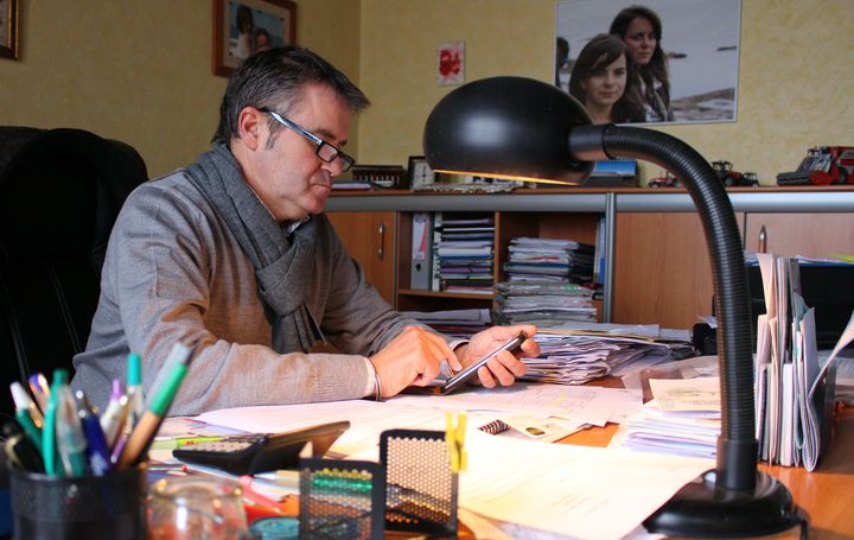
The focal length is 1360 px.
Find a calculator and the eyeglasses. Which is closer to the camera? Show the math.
Calculator: pixel (262, 449), depth ~ 133.9 cm
Eyeglasses: pixel (320, 144), depth ~ 223.9 cm
Depths: 133.9 < 223.9
Closer: calculator
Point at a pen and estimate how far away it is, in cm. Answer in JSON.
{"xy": [157, 408], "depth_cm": 102.2}
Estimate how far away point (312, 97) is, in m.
2.23
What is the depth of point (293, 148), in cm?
223.7
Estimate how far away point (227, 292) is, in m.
2.10
